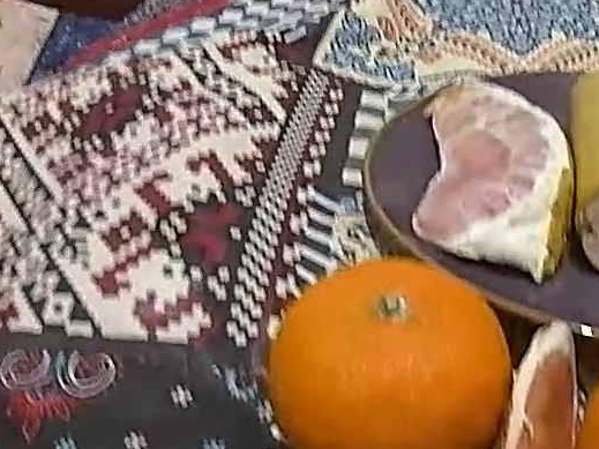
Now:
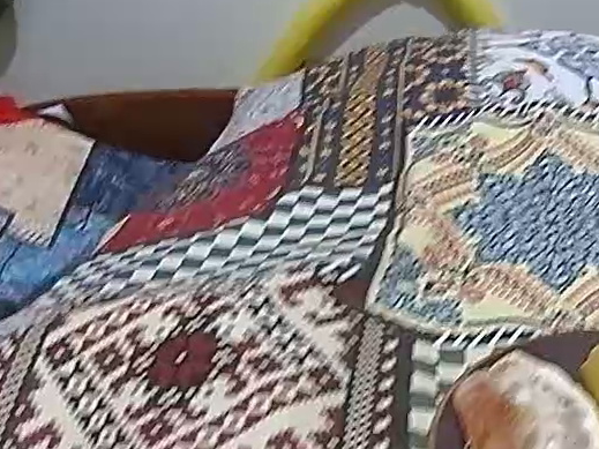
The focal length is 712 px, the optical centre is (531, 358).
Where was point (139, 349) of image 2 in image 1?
[69, 112]
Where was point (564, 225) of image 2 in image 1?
[530, 2]
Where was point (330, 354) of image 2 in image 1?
[267, 97]
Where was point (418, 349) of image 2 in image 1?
[366, 97]
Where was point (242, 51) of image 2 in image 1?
out of view
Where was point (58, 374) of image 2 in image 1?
out of view
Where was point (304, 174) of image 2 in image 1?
out of view
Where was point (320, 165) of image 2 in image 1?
out of view
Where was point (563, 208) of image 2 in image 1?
out of view
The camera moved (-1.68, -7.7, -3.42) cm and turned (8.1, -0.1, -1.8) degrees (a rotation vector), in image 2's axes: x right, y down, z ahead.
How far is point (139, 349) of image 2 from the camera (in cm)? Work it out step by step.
Same point in image 1: (69, 112)
Lens distortion: too large to triangulate
Depth by eye ≈ 31.0 cm
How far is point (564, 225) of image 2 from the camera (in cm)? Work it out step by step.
Same point in image 1: (530, 2)
Lens distortion: too large to triangulate
Depth by eye ≈ 48.2 cm
